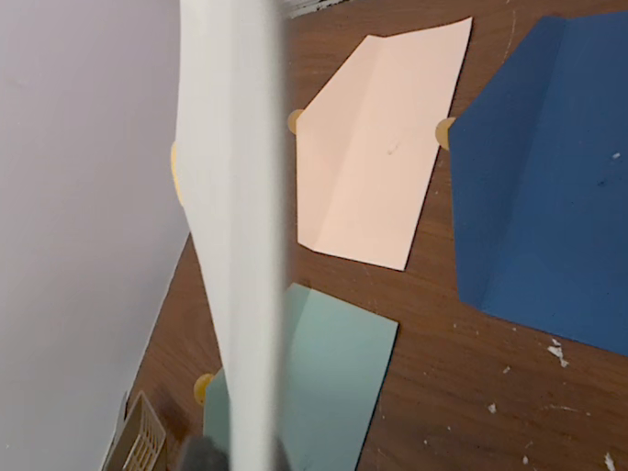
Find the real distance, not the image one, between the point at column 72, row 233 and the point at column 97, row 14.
10.9 inches
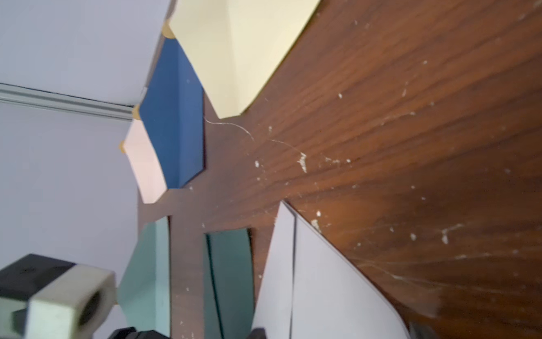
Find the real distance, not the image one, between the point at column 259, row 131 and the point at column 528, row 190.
7.1 inches
